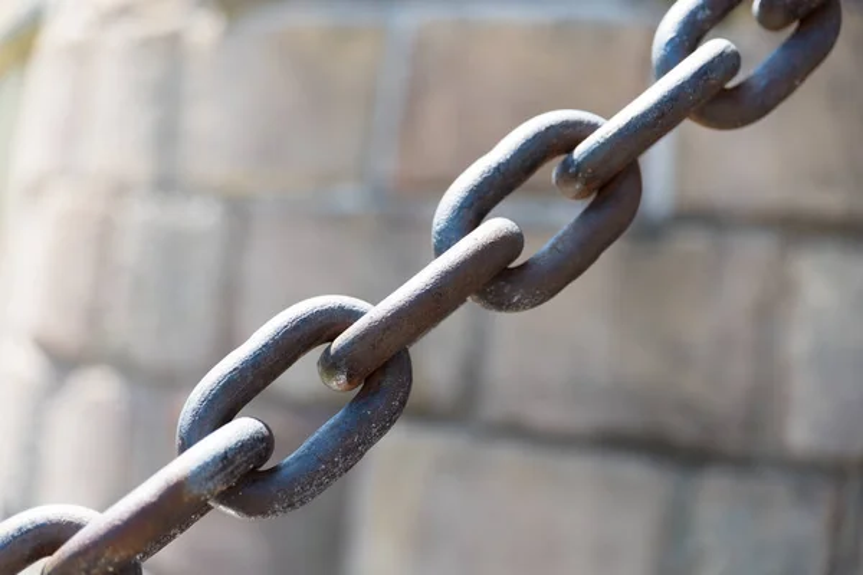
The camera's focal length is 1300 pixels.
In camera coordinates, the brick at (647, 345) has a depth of 46.0 inches.
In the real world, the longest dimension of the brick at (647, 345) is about 10.6 inches.
